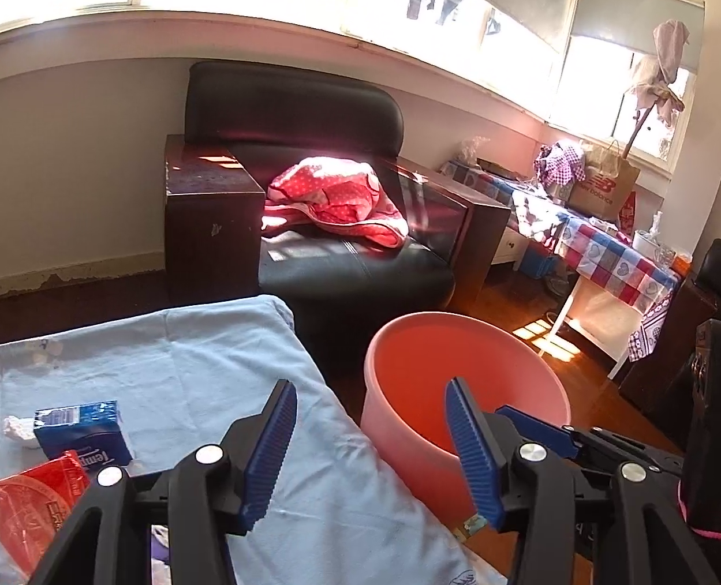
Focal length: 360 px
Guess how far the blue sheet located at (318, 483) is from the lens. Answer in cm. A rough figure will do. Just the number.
25

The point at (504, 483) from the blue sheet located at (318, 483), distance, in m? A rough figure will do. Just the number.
0.22

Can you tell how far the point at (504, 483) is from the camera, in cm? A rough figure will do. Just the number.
7

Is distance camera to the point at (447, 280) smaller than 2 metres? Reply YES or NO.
YES.

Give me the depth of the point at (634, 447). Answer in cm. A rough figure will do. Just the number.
15

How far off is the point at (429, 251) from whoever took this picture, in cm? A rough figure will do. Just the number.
102

